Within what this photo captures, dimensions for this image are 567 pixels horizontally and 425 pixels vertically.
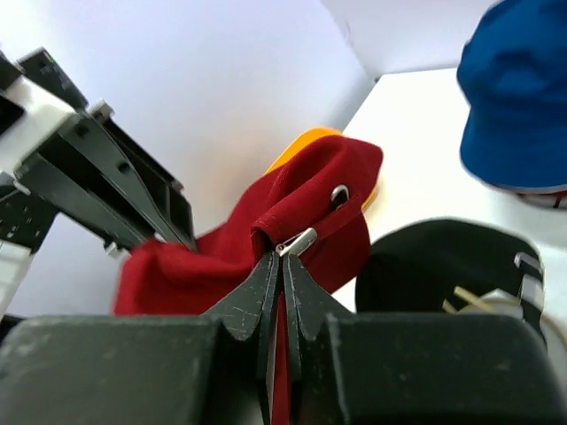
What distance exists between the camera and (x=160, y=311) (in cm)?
17.4

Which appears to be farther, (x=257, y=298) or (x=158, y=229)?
(x=158, y=229)

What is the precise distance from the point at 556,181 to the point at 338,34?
2.230 feet

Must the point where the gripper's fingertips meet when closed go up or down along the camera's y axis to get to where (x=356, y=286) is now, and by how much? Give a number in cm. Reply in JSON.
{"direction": "down", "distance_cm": 5.2}

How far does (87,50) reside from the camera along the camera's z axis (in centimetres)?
61.7

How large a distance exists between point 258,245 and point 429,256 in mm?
182

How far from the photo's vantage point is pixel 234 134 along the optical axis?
802 mm

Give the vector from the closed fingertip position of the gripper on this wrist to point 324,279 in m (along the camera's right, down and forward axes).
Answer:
(0.029, 0.022, 0.062)

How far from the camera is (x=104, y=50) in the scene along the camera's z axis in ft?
2.070

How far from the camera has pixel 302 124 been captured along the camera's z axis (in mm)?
890

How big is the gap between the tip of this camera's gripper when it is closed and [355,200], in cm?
4.9

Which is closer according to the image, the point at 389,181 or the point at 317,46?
the point at 389,181

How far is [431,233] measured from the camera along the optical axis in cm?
29.2

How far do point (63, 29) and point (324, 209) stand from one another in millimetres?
663

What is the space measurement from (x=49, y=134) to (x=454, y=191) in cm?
56.4

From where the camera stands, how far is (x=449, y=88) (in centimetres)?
72.2

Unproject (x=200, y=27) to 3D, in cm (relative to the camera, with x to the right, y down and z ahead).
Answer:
(-16.5, -37.6, 70.5)

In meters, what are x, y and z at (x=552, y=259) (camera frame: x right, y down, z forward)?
(0.337, 0.060, 0.429)

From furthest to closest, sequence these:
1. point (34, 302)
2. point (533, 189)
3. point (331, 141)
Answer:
point (34, 302)
point (533, 189)
point (331, 141)

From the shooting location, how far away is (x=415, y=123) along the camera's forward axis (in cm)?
73.2

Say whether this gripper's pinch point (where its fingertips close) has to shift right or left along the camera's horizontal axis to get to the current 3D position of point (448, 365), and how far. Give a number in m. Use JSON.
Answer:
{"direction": "right", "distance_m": 0.018}

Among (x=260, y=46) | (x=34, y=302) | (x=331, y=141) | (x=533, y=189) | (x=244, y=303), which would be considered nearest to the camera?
(x=244, y=303)

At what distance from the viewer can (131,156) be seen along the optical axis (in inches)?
9.73

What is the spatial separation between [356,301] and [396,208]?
14.01 inches

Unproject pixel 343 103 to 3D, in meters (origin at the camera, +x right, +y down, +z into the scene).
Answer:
(0.165, -0.291, 0.937)

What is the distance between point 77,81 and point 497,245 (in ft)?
2.274

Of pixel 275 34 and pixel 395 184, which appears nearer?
pixel 395 184
